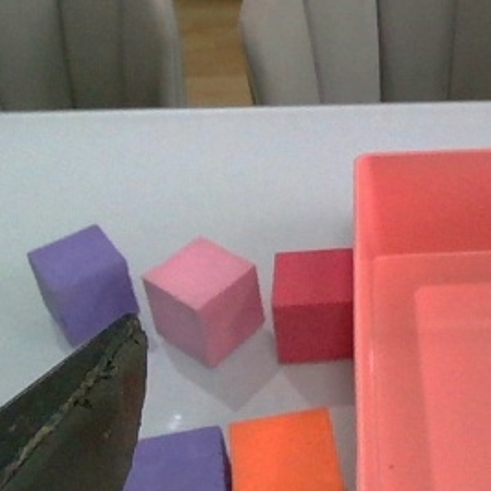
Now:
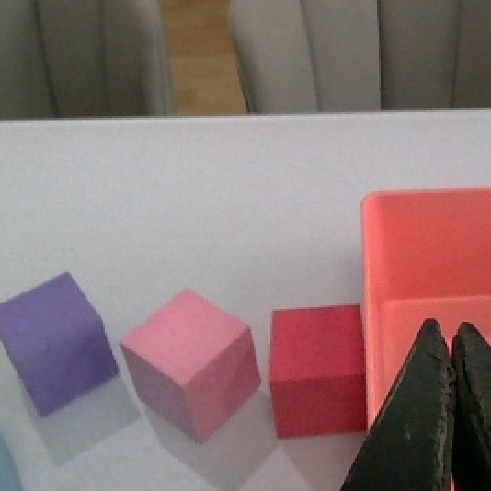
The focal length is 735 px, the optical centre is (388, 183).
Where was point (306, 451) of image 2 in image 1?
[304, 376]
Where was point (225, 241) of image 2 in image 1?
[234, 210]
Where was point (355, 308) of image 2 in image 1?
[348, 252]
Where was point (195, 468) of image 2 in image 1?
[206, 387]
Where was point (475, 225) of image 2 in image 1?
[455, 185]
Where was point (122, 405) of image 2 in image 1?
hidden
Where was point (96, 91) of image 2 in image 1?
[115, 94]
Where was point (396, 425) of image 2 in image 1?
on the gripper
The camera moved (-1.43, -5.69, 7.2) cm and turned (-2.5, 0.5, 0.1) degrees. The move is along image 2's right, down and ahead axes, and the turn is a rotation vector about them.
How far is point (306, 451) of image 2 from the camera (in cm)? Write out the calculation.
Same point in image 1: (304, 376)
Lens distortion: small
Without the rotation = (304, 376) rotated by (2.5, -0.5, -0.1) degrees = (299, 342)
Shift in y = 342 - 451 = -109 px
Pixels from centre = 342 - 183 = 159 px
Depth = (focal length × move down - pixels from centre × move ahead) / shift = (735 × (-5.69) - 159 × 7.2) / (-109) = (-4182.15 - 1144.8) / (-109) = -5326.95 / (-109) = 48.9 cm
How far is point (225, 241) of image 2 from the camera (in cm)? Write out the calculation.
Same point in image 1: (234, 210)
Lens distortion: small
Without the rotation = (234, 210) rotated by (2.5, -0.5, -0.1) degrees = (227, 178)
Shift in y = 178 - 241 = -63 px
Pixels from centre = 178 - 183 = -5 px
Depth = (focal length × move down - pixels from centre × move ahead) / shift = (735 × (-5.69) - (-5) × 7.2) / (-63) = (-4182.15 - (-36)) / (-63) = -4146.15 / (-63) = 65.8 cm
